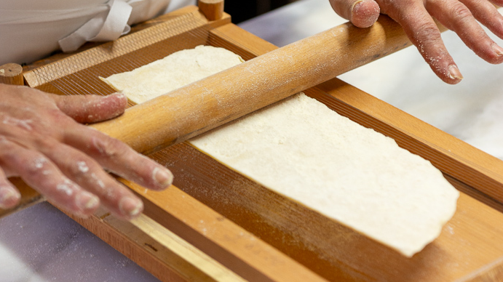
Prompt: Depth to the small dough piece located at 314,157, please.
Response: It's roughly 101.3 cm from the lens.

